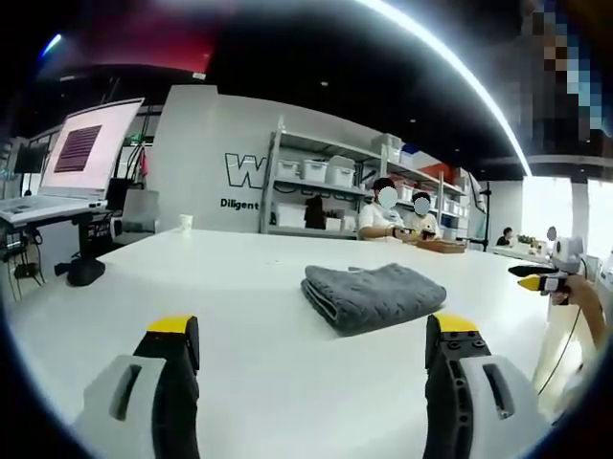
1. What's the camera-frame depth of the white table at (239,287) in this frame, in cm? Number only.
34.4
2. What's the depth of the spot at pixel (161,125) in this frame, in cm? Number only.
218.8
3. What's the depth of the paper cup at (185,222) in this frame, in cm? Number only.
80.8
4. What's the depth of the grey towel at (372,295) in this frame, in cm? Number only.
28.2
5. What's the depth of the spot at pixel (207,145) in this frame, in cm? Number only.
258.5
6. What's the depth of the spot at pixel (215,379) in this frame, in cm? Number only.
12.5
